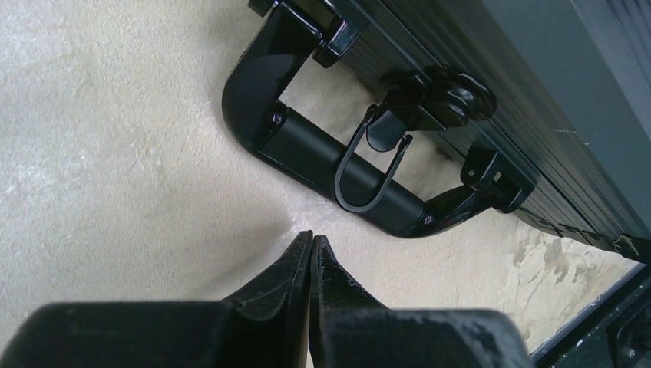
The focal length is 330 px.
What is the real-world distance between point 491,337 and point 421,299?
0.659 feet

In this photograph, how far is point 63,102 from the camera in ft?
0.390

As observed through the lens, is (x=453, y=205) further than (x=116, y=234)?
Yes

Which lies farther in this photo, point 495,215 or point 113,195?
point 495,215

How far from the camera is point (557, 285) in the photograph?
0.292m

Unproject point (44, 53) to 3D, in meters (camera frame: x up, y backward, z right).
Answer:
(0.046, -0.115, -0.100)

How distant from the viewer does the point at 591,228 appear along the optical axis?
180 mm

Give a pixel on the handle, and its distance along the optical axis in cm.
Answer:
(337, 172), 14.6 cm

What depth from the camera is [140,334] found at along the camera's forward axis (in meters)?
0.031

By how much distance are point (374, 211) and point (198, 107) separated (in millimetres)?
95

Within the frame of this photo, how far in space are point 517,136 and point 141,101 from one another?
15.0 cm

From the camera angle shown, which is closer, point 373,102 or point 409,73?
point 409,73

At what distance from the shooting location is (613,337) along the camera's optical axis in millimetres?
340

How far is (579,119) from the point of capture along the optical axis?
10.5 cm

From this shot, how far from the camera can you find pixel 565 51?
0.090m

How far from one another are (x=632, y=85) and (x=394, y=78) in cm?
7.5

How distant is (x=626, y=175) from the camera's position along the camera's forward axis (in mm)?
122

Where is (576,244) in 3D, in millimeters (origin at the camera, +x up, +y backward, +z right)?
(-53, -294, 222)
